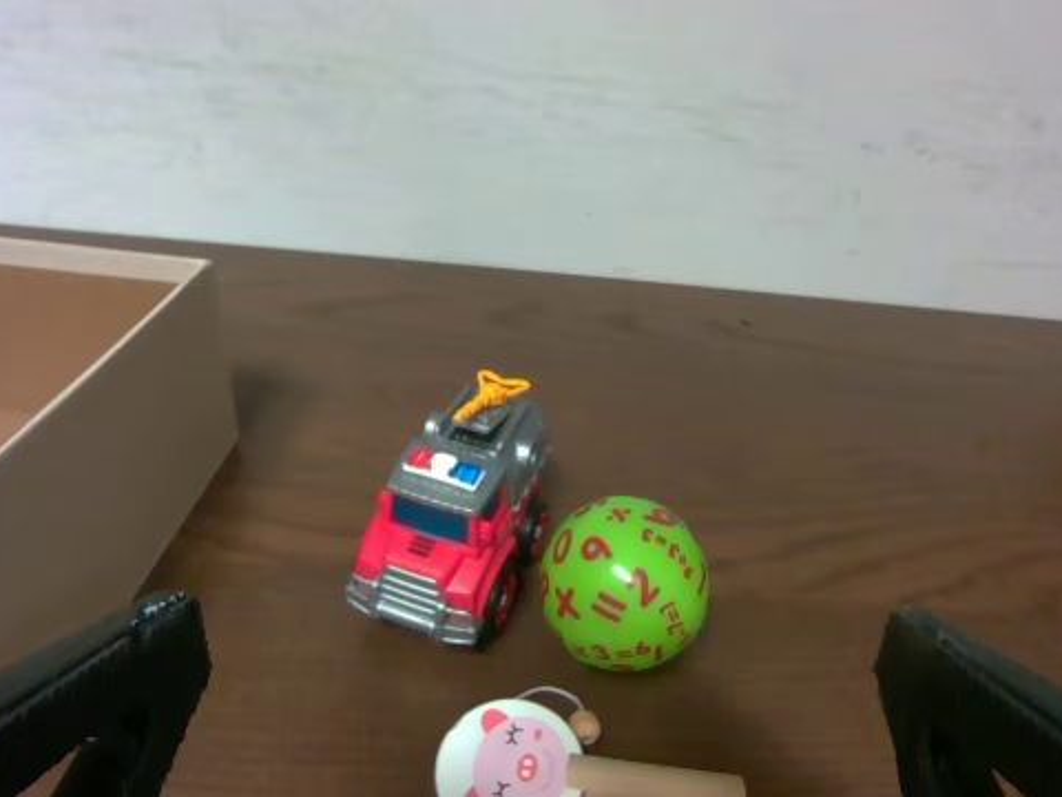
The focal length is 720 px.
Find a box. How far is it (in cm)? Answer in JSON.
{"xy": [34, 454], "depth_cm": 22.1}
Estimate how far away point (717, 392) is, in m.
0.466
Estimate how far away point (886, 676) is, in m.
0.094
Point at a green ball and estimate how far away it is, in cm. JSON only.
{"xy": [622, 561], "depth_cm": 25.2}
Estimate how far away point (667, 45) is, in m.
0.509
